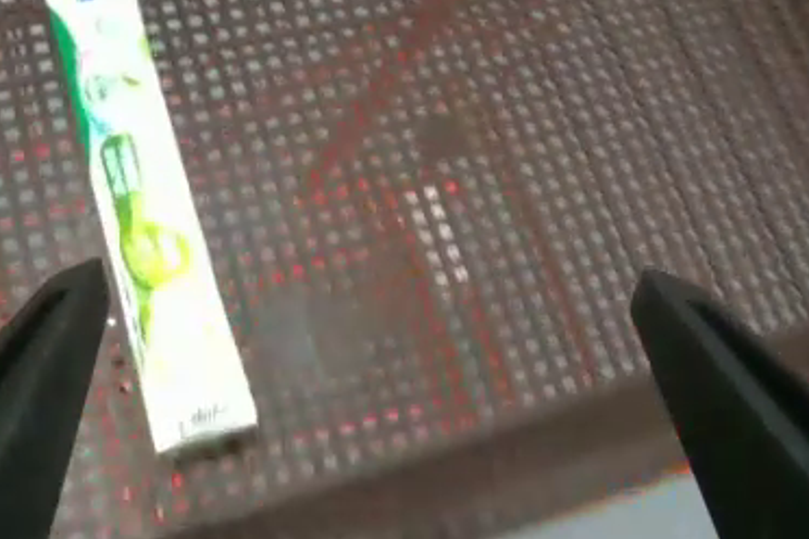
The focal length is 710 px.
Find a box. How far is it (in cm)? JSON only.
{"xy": [201, 407], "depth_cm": 28.2}
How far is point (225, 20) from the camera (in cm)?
36.8
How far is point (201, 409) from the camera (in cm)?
28.2
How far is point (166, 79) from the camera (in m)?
0.355
